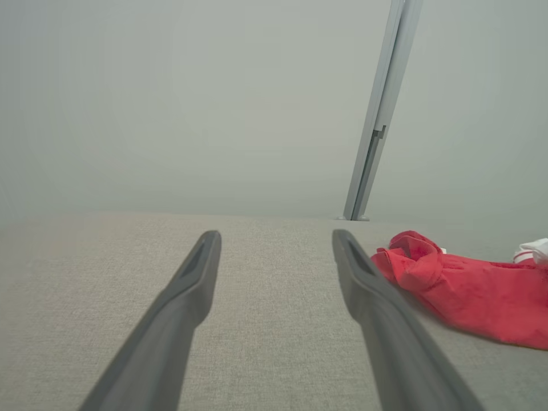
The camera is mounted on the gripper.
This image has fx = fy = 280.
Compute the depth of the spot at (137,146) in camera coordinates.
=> 26.5 inches
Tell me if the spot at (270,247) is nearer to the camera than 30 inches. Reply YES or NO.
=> YES
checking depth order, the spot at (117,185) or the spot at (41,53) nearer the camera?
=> The spot at (41,53)
